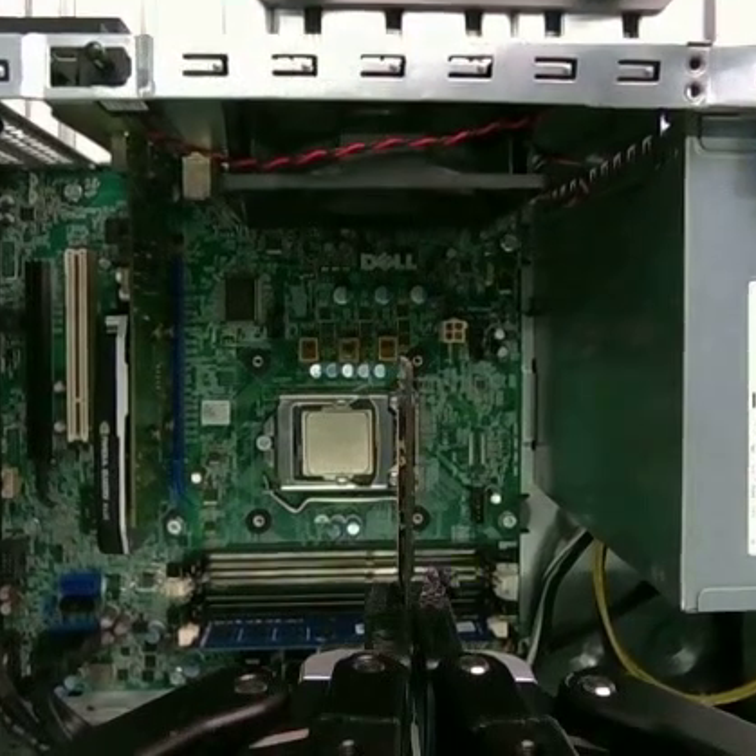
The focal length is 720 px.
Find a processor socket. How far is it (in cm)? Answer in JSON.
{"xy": [334, 439], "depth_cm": 33.2}
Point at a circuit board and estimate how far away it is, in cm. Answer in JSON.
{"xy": [197, 396], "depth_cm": 33.5}
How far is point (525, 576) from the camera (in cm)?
35.2
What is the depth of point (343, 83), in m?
0.178
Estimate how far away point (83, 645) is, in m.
0.327
